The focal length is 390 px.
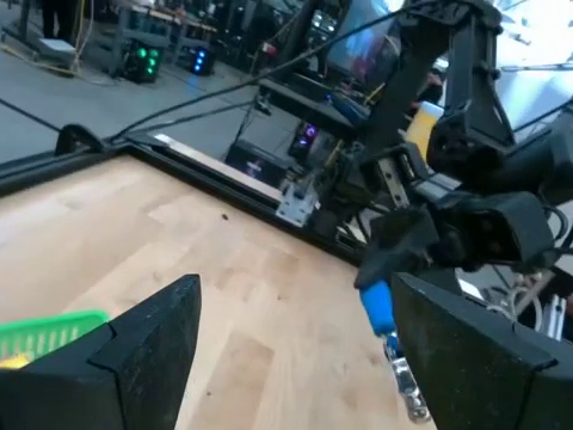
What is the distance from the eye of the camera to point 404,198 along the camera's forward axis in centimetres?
32.9

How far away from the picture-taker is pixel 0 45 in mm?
3589

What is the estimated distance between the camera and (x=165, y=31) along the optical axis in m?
4.858

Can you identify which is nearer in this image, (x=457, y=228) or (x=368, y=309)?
(x=368, y=309)

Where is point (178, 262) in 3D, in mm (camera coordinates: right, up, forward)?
(-130, -56, 454)

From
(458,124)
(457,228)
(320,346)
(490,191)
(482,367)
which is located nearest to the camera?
(482,367)

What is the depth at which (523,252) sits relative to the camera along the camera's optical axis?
0.283 m

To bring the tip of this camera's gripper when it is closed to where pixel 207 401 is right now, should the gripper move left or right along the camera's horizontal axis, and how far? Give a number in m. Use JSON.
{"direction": "left", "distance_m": 0.067}

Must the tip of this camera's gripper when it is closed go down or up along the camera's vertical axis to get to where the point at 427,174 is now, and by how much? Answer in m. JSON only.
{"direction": "up", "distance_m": 0.051}

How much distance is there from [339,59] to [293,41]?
0.520ft

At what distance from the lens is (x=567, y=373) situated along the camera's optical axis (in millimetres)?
58

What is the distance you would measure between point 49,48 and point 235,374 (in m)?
4.217

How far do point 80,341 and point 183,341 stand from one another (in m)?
0.027

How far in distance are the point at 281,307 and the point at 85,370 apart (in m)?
0.421

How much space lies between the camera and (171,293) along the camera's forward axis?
8.9 cm

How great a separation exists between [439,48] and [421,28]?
3.7 centimetres

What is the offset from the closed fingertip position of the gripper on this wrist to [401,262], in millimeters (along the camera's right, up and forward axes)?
(86, -16, 193)

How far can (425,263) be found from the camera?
327 millimetres

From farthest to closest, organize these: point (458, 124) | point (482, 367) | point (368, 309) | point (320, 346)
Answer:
point (320, 346) > point (458, 124) > point (368, 309) > point (482, 367)

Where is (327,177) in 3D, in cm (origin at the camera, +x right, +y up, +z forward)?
(6.7, 6.3, 65.4)

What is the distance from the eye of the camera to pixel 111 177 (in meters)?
0.559

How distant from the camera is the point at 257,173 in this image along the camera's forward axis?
3323 millimetres

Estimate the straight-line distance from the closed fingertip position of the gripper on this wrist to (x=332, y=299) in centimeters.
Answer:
44.0

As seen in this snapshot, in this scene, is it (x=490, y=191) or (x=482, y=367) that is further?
(x=490, y=191)

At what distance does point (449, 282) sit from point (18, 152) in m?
2.519

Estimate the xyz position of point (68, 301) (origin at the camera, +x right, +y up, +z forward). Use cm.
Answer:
(-19.7, -7.8, 33.3)

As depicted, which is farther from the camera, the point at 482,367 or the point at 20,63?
the point at 20,63
